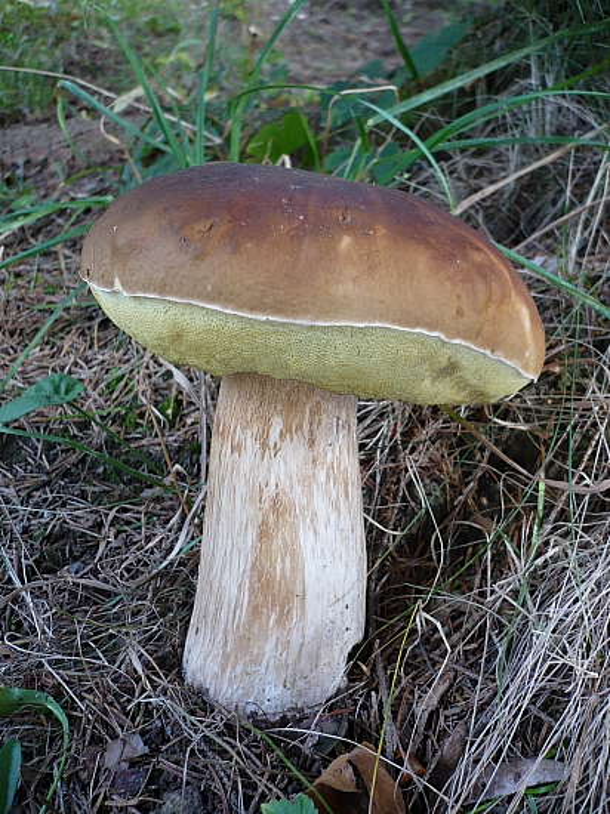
How far should the jaws open to grab the thick white stem?
Answer: Approximately 5.9 centimetres.
Length of the thick white stem (longest side)?
Answer: Around 11.9 centimetres, longest side.
Depth estimate for the thick white stem, please.
Answer: The thick white stem sits about 38.3 centimetres away.
